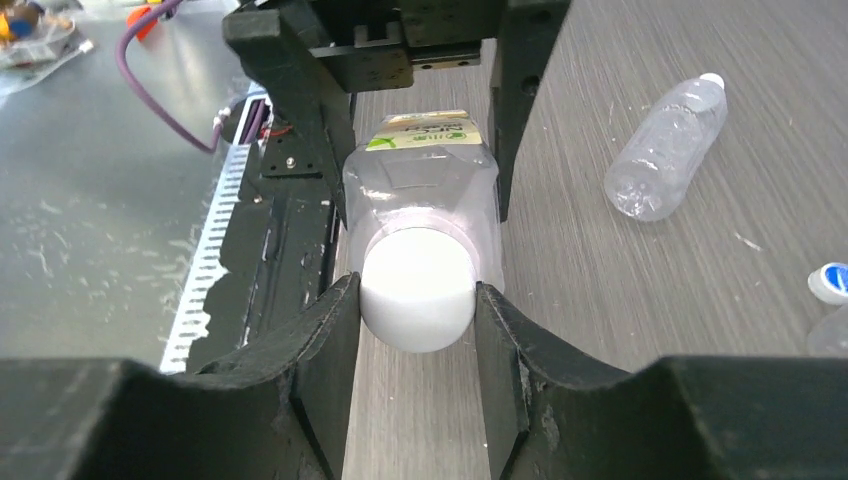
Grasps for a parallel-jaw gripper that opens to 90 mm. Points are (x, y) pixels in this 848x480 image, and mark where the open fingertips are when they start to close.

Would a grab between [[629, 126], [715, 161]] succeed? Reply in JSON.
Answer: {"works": true}

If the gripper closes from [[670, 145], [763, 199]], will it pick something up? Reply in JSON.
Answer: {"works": false, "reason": "finger_hits_object"}

